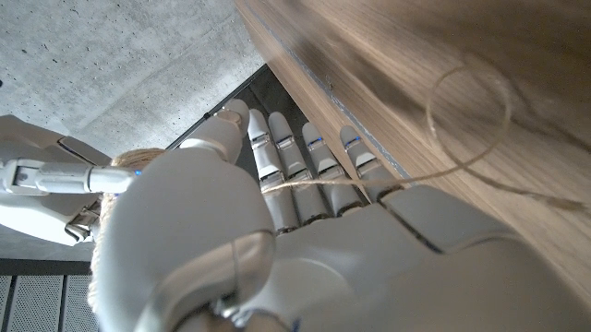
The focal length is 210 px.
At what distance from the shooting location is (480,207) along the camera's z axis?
0.163m

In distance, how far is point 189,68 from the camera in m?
0.812

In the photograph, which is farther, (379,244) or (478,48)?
(478,48)

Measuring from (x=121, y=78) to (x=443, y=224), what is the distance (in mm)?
986

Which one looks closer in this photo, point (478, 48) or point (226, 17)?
point (478, 48)

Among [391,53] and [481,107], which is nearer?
[481,107]

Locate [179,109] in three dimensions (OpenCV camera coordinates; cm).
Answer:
(-49.2, -25.3, 90.7)

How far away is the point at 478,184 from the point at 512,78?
82 mm

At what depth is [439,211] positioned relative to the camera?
0.063m

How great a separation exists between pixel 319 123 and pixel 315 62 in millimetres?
225

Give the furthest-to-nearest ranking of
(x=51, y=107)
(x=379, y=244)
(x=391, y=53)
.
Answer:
(x=51, y=107)
(x=391, y=53)
(x=379, y=244)

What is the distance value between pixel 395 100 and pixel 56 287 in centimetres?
181.3

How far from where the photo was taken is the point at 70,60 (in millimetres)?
638

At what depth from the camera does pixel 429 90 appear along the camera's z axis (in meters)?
0.146

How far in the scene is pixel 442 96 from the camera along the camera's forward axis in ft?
0.452

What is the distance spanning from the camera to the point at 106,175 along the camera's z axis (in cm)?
14.3

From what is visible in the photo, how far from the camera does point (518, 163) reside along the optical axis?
0.116 metres

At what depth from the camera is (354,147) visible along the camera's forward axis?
4.87 inches

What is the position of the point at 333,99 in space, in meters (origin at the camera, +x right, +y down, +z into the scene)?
(0.070, -0.109, 0.335)

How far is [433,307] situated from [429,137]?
0.527ft

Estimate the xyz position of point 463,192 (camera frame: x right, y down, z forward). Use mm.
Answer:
(144, 16, 172)

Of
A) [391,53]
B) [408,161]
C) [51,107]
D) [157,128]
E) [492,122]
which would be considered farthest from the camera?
[157,128]

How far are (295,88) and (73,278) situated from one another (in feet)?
5.477
